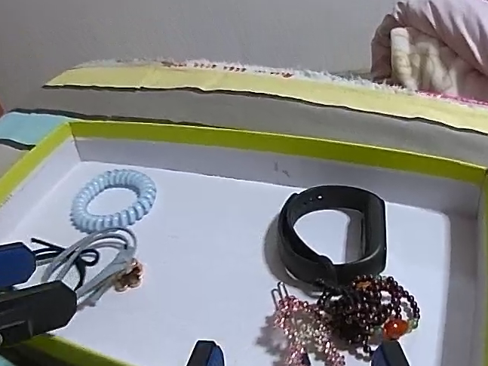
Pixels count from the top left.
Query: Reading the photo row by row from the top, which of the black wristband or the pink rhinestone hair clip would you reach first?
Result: The black wristband
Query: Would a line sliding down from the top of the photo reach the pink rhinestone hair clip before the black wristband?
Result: No
